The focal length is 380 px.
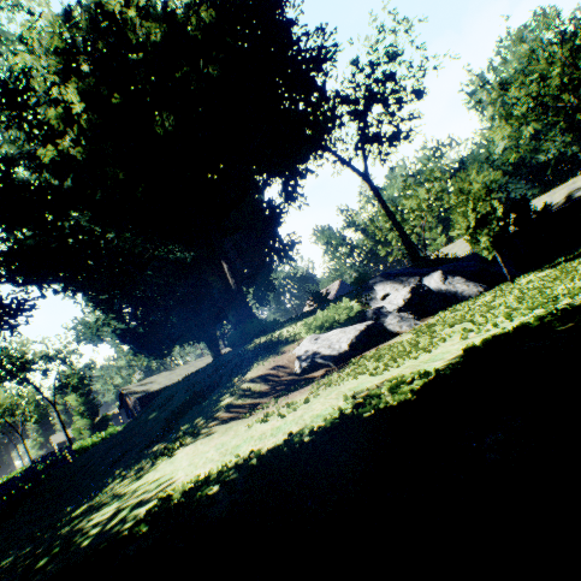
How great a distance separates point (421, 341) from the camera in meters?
9.41

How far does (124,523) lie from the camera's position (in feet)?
19.4

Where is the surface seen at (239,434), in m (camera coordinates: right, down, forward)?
(-1.03, 2.97, 7.70)

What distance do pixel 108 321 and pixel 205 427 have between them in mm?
35518

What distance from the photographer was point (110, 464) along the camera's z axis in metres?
14.9

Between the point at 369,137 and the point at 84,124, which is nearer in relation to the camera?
the point at 84,124

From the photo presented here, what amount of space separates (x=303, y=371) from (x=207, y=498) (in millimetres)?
8479

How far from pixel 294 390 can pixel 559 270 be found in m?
9.14

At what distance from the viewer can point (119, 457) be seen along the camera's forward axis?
51.1ft

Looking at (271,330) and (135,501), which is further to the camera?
(271,330)

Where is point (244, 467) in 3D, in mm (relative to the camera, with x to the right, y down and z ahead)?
(-646, 2510, 5303)

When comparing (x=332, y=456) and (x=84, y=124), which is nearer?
(x=332, y=456)

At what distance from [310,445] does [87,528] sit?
5192 mm

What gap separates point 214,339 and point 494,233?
37861mm

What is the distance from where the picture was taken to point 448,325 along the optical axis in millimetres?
10702

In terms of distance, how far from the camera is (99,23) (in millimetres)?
26492

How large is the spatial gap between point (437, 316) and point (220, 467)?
41.3 feet

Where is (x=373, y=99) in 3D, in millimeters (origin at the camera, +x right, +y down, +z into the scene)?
(6688, -15427, 32444)

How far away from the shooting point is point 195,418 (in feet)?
41.1

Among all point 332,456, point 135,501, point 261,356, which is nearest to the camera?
point 332,456

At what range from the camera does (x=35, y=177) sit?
87.3ft

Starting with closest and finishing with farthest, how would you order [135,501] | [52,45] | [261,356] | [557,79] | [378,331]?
[135,501] → [378,331] → [261,356] → [52,45] → [557,79]

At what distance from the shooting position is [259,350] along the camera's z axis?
18.3 meters
